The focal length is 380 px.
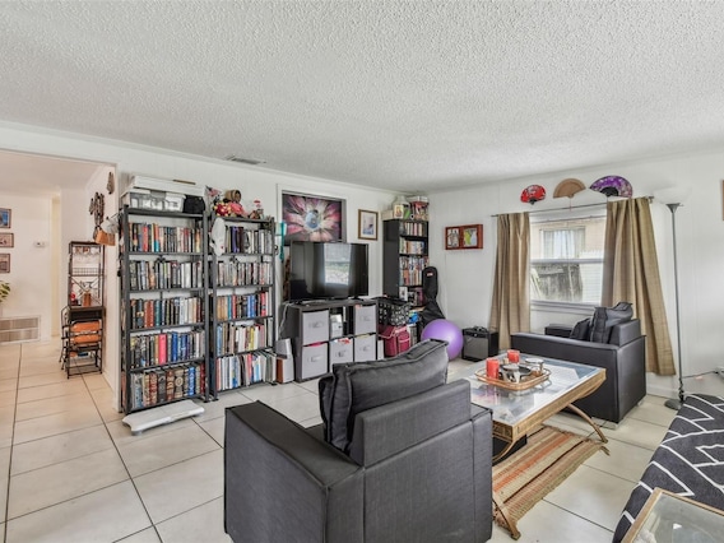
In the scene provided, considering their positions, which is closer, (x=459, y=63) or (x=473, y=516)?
(x=473, y=516)

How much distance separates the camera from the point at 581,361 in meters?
2.99

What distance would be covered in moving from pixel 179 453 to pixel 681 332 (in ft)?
14.7

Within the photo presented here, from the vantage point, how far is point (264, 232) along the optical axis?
407 cm

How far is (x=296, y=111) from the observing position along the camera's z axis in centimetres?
267

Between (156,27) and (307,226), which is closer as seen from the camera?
(156,27)

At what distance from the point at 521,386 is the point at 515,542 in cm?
81

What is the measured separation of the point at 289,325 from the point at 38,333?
196 inches

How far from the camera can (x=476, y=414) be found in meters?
1.65

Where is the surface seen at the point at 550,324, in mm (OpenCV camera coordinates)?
(2216, 624, 4498)

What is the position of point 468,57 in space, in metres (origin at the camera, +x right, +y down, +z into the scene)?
(0.55, -1.10, 1.96)

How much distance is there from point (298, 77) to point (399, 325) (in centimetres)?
343

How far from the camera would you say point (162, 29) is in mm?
1736

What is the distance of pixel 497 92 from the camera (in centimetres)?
236

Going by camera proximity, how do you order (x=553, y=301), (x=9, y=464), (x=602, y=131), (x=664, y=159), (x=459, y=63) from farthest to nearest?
(x=553, y=301)
(x=664, y=159)
(x=602, y=131)
(x=9, y=464)
(x=459, y=63)

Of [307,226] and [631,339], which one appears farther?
[307,226]

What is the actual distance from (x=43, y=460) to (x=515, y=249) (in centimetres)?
476

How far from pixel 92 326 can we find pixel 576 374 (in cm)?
512

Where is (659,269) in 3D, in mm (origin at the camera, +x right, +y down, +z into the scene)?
(2901, -18, 3708)

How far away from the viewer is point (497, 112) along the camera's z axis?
2676 mm

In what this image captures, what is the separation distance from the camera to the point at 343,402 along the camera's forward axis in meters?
1.35

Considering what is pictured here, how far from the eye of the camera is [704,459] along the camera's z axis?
69.0 inches

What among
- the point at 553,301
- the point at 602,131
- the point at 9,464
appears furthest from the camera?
the point at 553,301
